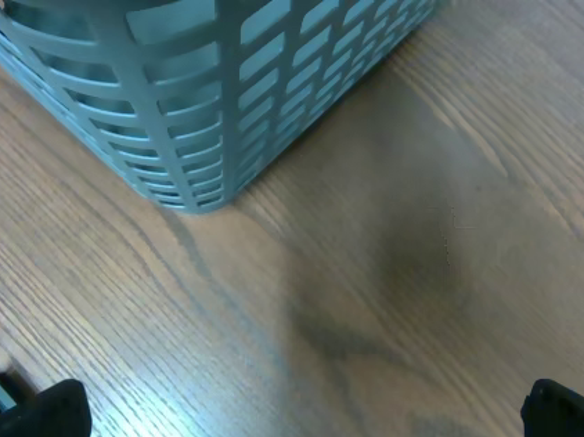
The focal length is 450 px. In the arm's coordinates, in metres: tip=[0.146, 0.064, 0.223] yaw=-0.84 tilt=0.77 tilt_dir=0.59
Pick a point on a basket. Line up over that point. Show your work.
Basket: at (184, 83)
Spot straight below the gripper: (257, 396)
Offset right in the picture: about -0.037 m
Offset up in the picture: about 0.106 m
Picture right, in the arm's axes = (cos(yaw), sin(yaw)) = (cos(-0.84), sin(-0.84)) = (0.667, -0.745)
Picture up, in the arm's axes = (-sin(yaw), cos(yaw)) = (0.745, 0.667)
Move = offset right * picture right + offset up * picture up = -0.037 * (0.667, -0.745) + 0.106 * (0.745, 0.667) = (0.054, 0.098) m
Target = tip + move = (0.146, 0.064) + (0.054, 0.098) = (0.200, 0.162) m
Length of the move = sqrt(0.054^2 + 0.098^2) = 0.112 m
Already lined up (within 0.02 m)? 0.112 >= 0.02, so no
